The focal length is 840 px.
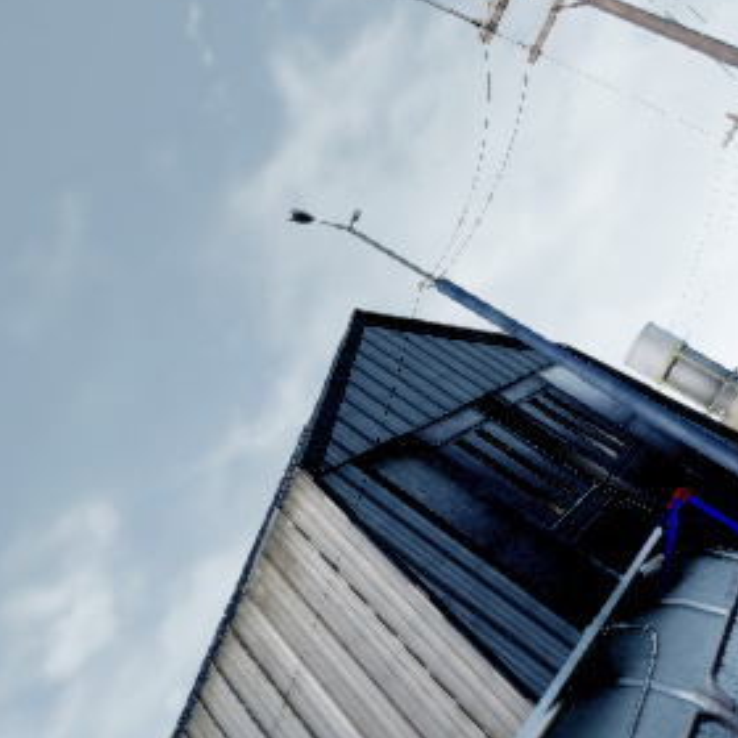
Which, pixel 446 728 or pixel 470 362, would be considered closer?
pixel 446 728

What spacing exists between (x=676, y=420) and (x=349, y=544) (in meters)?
11.4

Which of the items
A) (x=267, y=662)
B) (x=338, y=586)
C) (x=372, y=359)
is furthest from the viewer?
(x=372, y=359)

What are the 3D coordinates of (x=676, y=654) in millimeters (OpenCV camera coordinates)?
(2466, 2267, 6680)

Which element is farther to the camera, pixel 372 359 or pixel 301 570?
pixel 372 359

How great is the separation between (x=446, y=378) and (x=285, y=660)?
43.8 feet

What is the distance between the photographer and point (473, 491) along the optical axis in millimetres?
26908

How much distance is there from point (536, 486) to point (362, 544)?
27.7ft

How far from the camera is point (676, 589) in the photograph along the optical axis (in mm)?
7872

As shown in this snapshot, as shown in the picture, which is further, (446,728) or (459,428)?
(459,428)

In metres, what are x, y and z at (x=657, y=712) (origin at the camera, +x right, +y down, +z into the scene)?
(2.05, 2.42, 5.94)

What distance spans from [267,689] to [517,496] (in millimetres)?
9253

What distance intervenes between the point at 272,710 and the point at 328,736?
216 cm

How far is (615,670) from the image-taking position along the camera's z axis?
6580mm

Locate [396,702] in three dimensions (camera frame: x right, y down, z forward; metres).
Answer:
(0.75, 8.02, 20.65)

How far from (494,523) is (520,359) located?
551 inches

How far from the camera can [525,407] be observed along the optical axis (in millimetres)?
33080

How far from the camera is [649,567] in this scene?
883 centimetres

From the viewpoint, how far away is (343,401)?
91.0 feet

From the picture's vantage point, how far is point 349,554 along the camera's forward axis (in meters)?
21.5

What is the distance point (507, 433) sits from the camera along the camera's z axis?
30.2 metres

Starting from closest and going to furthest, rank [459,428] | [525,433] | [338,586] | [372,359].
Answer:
[338,586], [459,428], [372,359], [525,433]

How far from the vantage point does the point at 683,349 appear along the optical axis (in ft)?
220
